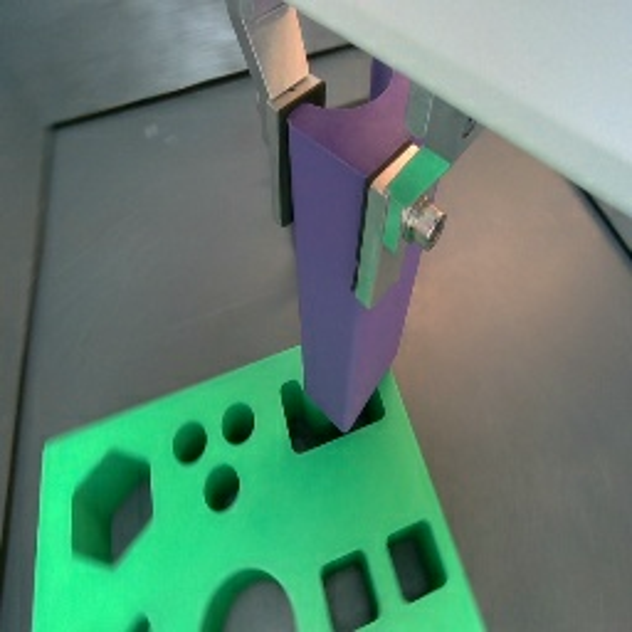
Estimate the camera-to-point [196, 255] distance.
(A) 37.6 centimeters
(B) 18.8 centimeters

(A)

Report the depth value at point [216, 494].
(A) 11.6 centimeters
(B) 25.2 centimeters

(B)

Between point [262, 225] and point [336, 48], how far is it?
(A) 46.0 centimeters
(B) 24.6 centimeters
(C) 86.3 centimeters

(B)

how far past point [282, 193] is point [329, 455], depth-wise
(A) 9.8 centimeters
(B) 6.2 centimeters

(A)

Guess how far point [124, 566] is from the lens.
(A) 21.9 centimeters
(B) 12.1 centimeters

(A)

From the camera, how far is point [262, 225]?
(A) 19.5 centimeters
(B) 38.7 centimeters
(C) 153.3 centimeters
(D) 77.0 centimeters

(B)

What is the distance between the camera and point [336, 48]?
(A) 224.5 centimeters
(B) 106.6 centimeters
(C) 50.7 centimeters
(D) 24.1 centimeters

(C)

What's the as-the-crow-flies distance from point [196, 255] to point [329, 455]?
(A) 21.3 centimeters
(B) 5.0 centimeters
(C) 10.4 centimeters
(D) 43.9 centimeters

(A)

